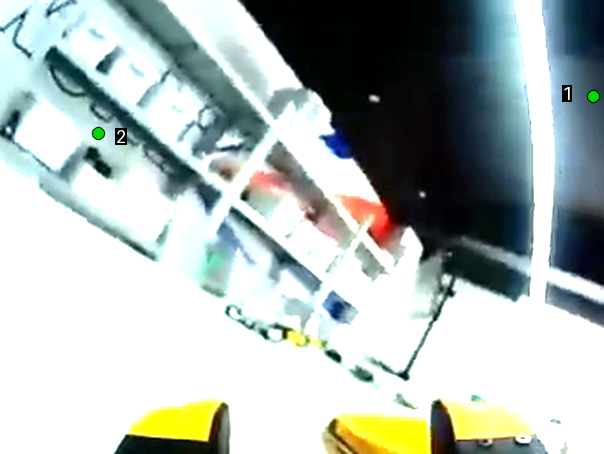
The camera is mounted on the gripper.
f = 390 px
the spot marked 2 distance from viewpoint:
237 centimeters
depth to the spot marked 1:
194 centimeters
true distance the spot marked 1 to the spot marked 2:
331 centimeters
